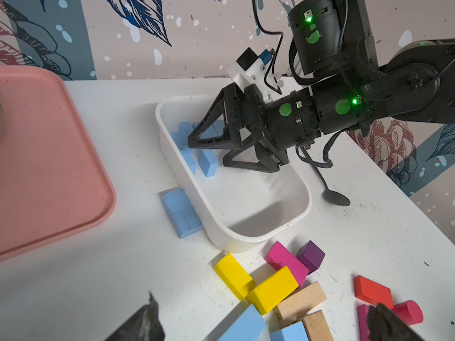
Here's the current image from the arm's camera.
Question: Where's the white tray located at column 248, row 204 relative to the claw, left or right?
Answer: left

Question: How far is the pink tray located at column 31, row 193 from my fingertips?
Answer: 297 mm

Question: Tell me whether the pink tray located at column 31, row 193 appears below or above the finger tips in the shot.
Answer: above

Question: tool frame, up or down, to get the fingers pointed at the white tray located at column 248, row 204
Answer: down

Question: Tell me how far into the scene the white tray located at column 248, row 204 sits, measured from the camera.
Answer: 359 mm

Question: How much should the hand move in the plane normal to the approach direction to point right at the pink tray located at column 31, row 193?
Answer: left 252 mm / down 29 mm

